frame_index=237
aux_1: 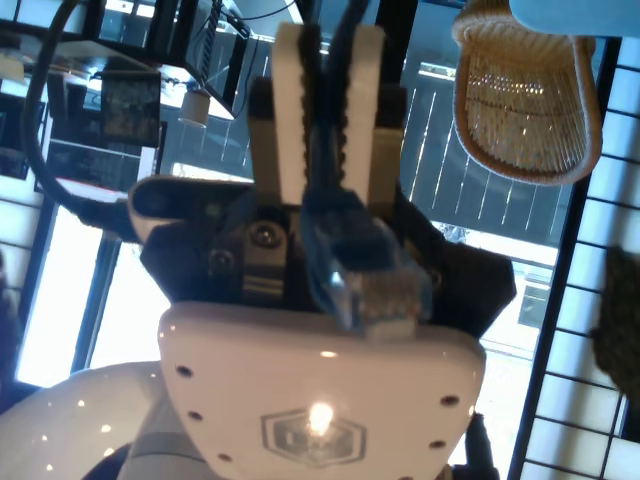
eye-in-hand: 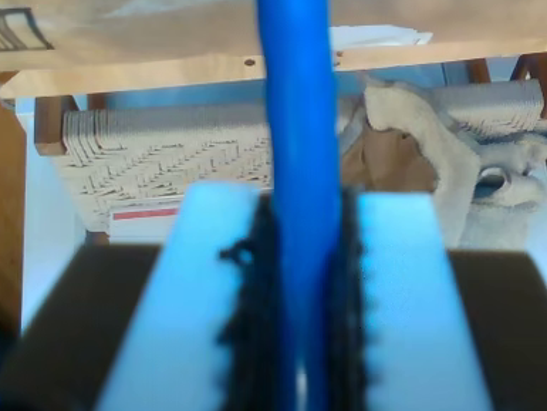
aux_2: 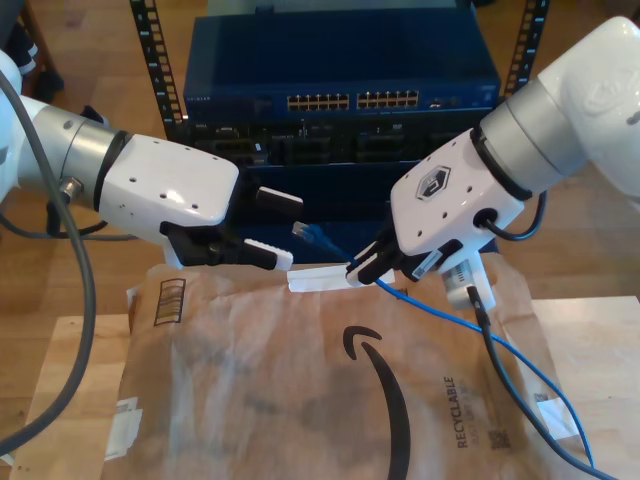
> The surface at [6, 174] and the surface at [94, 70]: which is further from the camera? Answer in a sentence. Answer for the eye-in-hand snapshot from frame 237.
Depth comparison of the surface at [6, 174] and the surface at [94, 70]: the farther is the surface at [6, 174].
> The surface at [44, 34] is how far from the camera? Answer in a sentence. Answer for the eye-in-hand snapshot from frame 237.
The camera's distance to the surface at [44, 34] comes out to 1.2 ft.
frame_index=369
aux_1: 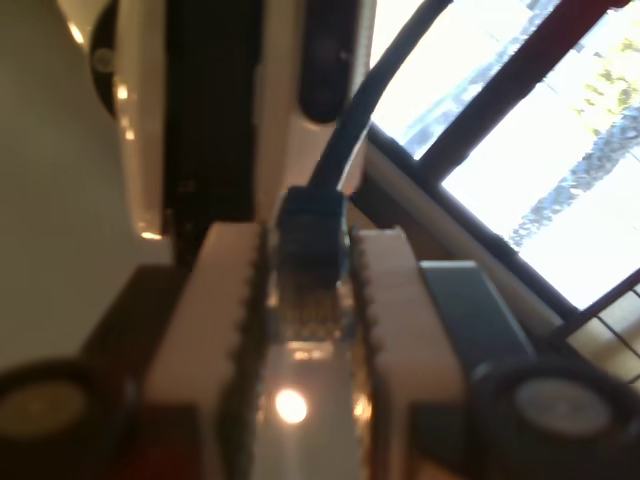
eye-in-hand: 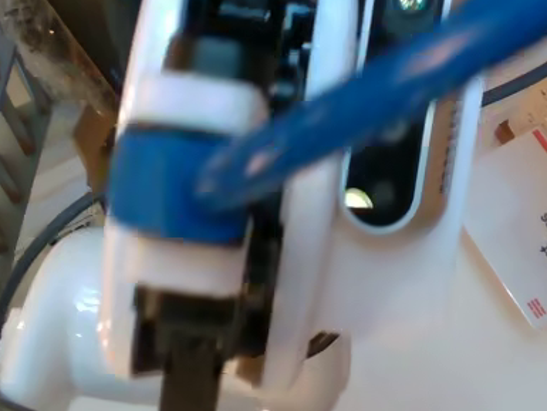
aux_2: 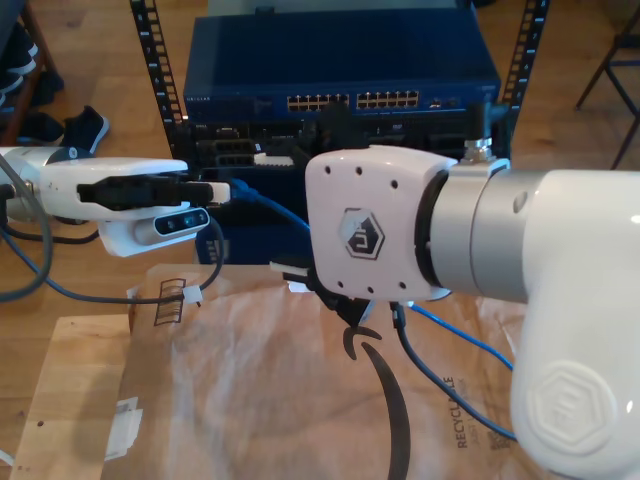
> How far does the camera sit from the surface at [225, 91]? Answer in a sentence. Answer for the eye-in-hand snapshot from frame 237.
Looking through the camera, the surface at [225, 91] is about 4.7 ft away.
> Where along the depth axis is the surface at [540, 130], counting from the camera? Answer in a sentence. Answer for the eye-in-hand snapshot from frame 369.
The distance between the lens and the surface at [540, 130] is 5.0 ft.
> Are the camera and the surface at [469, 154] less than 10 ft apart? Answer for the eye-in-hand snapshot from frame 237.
Yep
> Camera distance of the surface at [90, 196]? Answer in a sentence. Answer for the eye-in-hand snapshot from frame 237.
From the look of it, the surface at [90, 196] is 5.1 ft from the camera.
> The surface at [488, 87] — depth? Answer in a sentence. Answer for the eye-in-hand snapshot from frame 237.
Looking through the camera, the surface at [488, 87] is about 4.7 ft away.
